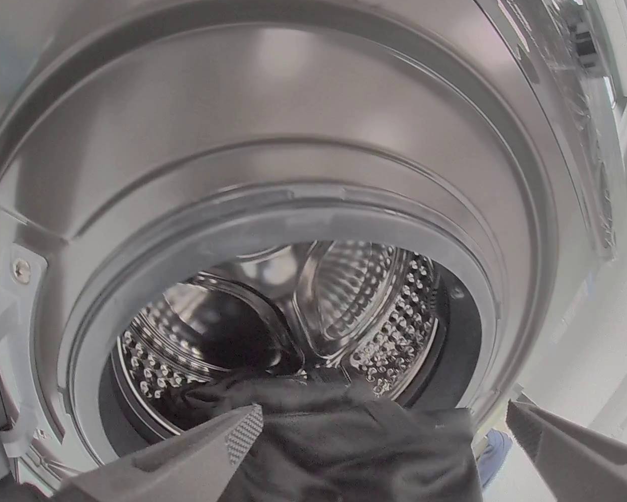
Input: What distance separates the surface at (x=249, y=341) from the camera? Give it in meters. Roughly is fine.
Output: Close to 0.47 m.
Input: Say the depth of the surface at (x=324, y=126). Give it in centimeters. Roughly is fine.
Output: Depth: 10 cm.
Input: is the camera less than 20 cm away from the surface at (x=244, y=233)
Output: yes
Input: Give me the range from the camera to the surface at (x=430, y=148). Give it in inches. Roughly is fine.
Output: About 4 in from the camera.
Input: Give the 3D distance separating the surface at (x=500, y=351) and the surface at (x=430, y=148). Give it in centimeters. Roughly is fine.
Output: approx 21 cm
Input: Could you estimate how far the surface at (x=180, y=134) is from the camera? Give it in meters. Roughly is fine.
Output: 0.09 m from the camera.
